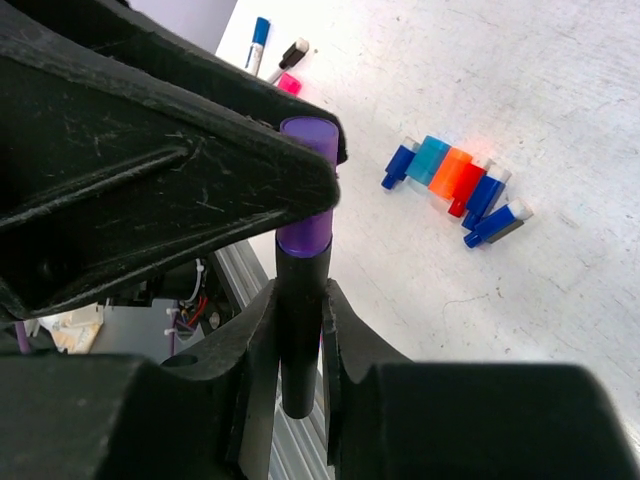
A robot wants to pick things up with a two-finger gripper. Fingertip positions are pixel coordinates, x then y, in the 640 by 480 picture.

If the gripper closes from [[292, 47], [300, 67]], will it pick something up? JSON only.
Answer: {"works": true}

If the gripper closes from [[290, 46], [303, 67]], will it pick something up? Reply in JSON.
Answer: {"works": true}

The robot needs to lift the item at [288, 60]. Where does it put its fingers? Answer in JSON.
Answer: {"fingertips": [[300, 26], [300, 75]]}

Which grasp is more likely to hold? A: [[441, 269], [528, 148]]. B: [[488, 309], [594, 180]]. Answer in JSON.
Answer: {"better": "A", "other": "misses"}

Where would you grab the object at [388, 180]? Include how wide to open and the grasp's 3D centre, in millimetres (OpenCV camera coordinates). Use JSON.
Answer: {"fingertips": [[432, 216], [480, 139]], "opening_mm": 57, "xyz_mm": [89, -44, 257]}

